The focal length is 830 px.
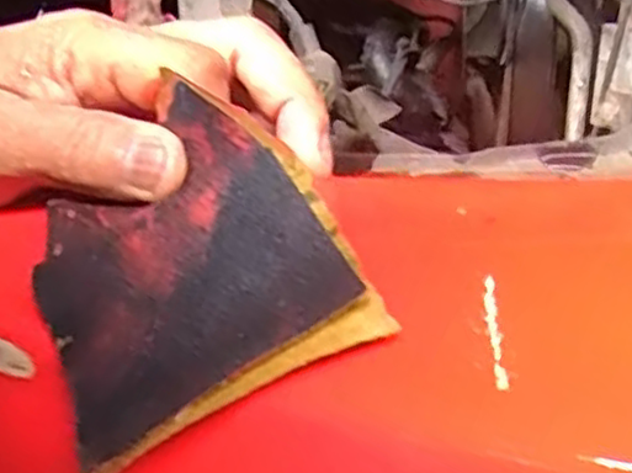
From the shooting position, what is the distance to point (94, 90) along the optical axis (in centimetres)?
25.0

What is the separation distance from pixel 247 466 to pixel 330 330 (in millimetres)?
34

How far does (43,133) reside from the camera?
0.24m

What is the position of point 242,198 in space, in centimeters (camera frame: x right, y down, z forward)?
(-1.7, -0.9, 19.7)

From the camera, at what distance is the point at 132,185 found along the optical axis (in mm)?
237

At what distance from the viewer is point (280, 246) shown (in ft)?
0.62

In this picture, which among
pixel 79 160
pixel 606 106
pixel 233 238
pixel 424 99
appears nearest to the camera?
pixel 233 238

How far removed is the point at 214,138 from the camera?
23.2 cm

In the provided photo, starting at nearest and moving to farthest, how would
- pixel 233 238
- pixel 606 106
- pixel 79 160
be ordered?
pixel 233 238 → pixel 79 160 → pixel 606 106

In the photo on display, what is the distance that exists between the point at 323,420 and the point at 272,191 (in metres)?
0.06

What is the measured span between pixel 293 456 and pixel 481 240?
0.07 m

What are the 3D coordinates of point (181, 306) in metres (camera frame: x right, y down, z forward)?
(-0.031, 0.016, 0.192)

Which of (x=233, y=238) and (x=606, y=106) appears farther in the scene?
(x=606, y=106)

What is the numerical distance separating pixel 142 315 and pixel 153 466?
0.03 meters

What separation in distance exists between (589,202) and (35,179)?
15.4cm

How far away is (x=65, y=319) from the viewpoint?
202mm

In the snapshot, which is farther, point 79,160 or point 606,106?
point 606,106

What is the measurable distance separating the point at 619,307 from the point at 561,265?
0.055ft

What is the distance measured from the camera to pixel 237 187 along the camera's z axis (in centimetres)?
19.9

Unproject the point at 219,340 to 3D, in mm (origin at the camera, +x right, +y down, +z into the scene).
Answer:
(-21, 23, 183)

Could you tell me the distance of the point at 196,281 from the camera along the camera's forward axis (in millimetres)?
194

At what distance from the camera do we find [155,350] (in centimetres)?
18.8

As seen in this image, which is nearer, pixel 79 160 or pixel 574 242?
pixel 574 242
